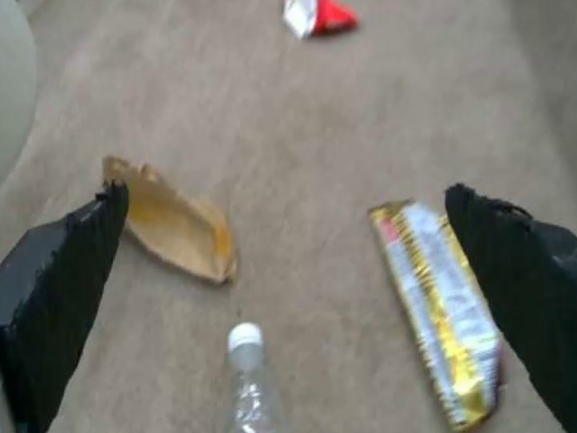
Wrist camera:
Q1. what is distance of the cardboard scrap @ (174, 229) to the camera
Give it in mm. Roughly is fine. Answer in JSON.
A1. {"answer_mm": 420}

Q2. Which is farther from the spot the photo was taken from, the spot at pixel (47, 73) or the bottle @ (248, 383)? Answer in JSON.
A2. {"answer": "spot at pixel (47, 73)"}

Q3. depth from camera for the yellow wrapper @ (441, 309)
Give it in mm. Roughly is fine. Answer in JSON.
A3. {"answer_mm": 368}

